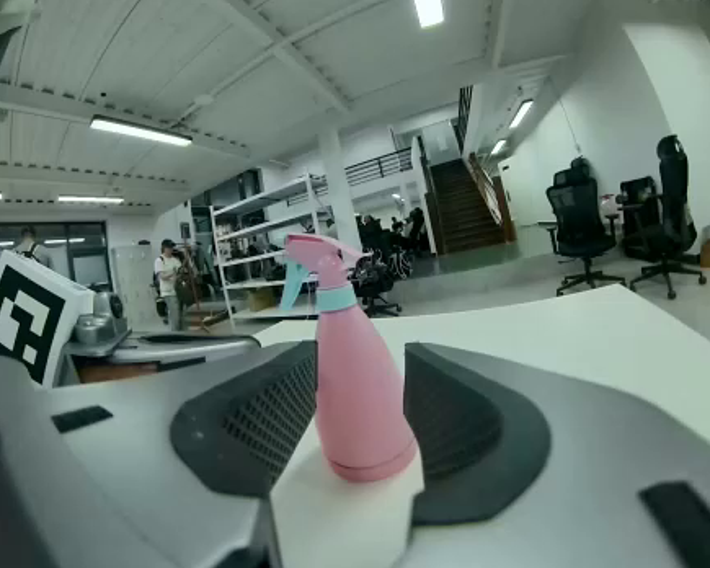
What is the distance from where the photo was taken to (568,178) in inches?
72.55

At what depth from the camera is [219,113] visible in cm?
240.9

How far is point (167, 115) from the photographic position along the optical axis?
211.8 cm

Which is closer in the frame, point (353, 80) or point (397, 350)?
point (397, 350)

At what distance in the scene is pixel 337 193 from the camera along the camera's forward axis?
3.123 metres

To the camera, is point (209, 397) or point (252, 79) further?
point (252, 79)

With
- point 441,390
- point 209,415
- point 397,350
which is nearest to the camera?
point 209,415

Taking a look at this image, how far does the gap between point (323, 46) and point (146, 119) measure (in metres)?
2.365

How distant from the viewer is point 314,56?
1.791 metres

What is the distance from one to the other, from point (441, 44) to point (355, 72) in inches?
41.49

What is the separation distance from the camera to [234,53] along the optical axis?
4.940ft

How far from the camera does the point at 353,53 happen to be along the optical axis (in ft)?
6.019

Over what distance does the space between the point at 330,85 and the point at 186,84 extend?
5.397 feet

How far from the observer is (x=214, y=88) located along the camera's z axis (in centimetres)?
191.9

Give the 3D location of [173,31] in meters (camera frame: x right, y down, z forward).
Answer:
(-1.519, -1.932, 1.041)

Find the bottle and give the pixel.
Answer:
(353, 361)

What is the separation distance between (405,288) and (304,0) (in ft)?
10.889

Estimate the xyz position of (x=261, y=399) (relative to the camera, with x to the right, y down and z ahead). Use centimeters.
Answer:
(-3.1, 4.0, 8.1)
